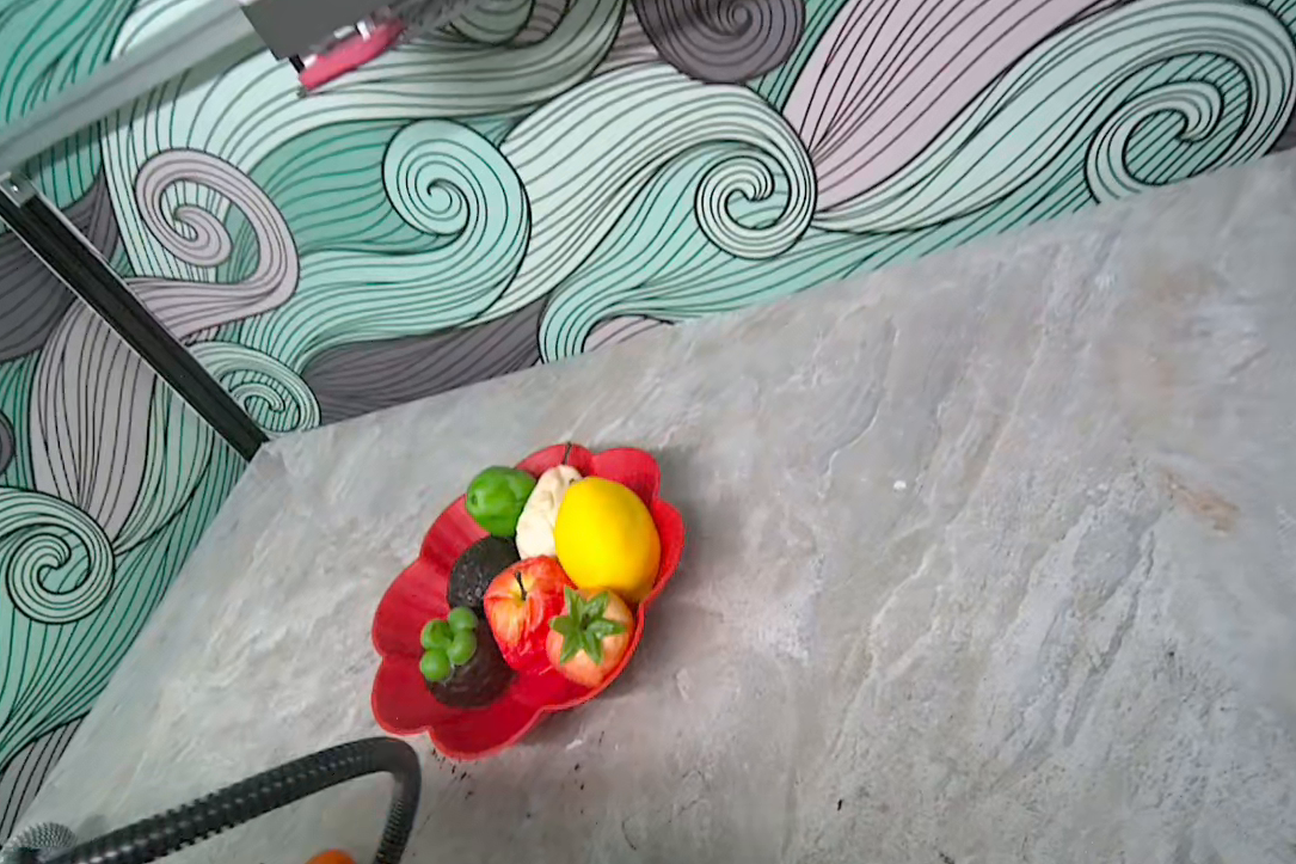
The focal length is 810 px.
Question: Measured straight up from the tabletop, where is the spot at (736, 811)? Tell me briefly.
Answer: It's 0.0in up.

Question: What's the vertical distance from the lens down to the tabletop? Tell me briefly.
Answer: The camera is at 16.4in.

